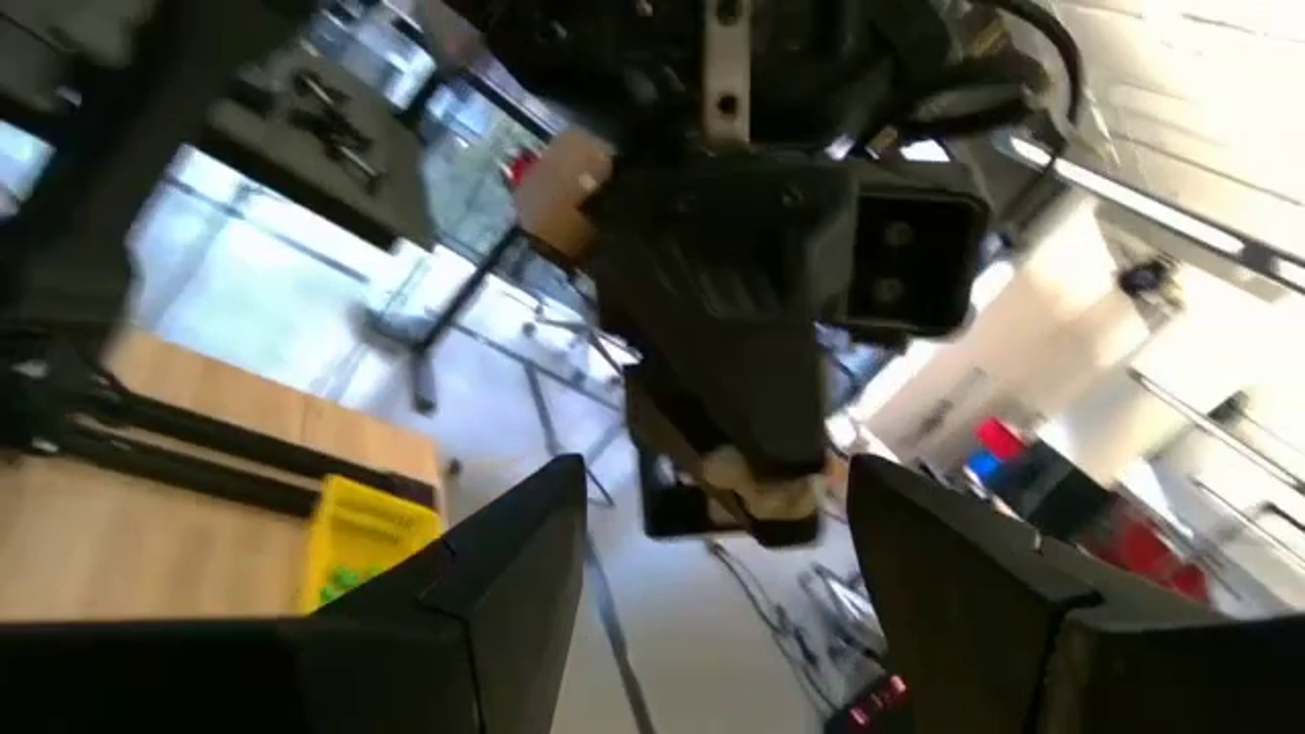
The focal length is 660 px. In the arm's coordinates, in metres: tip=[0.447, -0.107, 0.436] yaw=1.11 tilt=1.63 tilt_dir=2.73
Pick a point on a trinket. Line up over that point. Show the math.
Trinket: at (775, 496)
Going straight down, the gripper lands: below the picture
Gap right in the picture ≈ 0.015 m
Gap up in the picture ≈ 0.015 m
Picture right, in the arm's axes = (cos(yaw), sin(yaw)) = (cos(1.11), sin(1.11)) = (0.445, 0.896)
Picture up, in the arm's axes = (-sin(yaw), cos(yaw)) = (-0.896, 0.445)
Move = gap right × picture right + gap up × picture up = 0.015 × (0.445, 0.896) + 0.015 × (-0.896, 0.445) = (-0.007, 0.020) m
Target = tip + move = (0.447, -0.107) + (-0.007, 0.020) = (0.440, -0.087) m
Length of the move = √((-0.007)² + 0.020²) = 0.021 m
Lined up before moving (within 0.02 m)? 0.021 ≥ 0.02, so no
